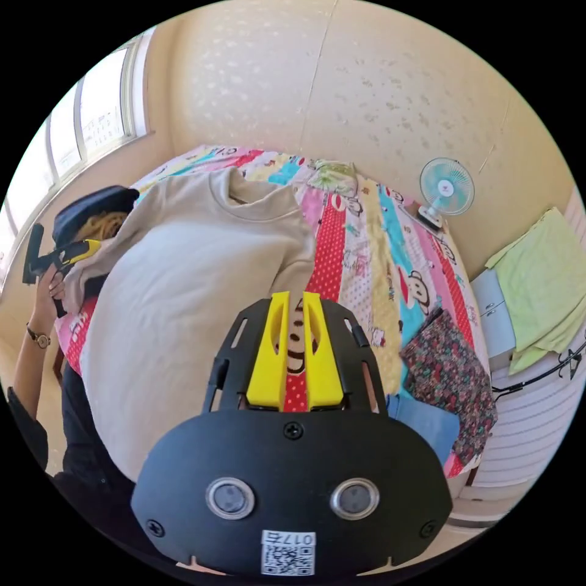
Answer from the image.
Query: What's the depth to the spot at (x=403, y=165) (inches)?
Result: 34.3
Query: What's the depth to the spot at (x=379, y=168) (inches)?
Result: 38.1
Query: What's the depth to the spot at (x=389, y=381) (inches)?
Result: 15.1
